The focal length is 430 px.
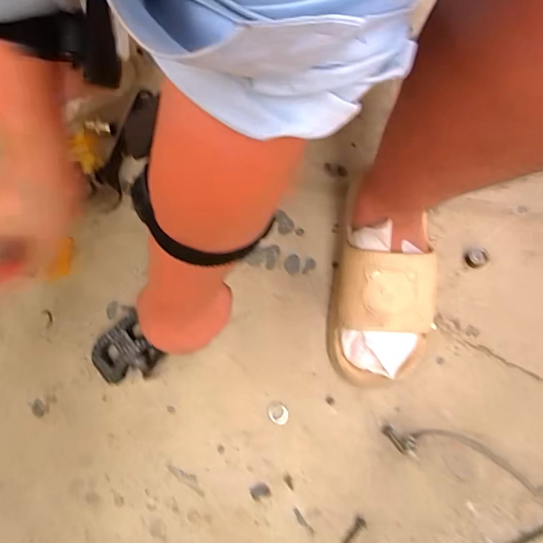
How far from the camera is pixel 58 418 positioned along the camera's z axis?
1.722ft

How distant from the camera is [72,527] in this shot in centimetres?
49.1

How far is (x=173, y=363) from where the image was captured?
0.527 metres

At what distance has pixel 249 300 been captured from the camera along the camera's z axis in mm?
547

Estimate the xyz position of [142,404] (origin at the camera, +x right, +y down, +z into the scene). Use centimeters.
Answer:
(-15.3, 15.9, 51.8)

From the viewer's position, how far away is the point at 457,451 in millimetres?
482

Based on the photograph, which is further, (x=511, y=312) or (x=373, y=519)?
(x=511, y=312)

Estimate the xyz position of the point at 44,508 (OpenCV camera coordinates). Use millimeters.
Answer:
(-256, 268, 499)

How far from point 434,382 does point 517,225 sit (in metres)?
0.239

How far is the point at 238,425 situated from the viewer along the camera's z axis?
1.667 ft

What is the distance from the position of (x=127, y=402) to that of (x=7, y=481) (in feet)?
0.519

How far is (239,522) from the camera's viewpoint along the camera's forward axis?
1.567 feet

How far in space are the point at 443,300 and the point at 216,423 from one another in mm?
316

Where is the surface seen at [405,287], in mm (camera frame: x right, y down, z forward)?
(150, 18, 472)

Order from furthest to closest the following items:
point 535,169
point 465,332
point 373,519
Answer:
point 465,332, point 373,519, point 535,169

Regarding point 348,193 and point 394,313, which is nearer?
point 394,313

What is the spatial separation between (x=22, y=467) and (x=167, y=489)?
17.4 cm

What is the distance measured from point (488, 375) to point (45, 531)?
21.19 inches

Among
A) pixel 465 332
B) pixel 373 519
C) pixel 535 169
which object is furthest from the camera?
pixel 465 332

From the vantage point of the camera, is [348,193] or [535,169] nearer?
[535,169]

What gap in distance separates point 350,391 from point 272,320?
128 mm

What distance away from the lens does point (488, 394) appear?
49.6 cm

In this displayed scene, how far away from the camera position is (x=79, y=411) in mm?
525
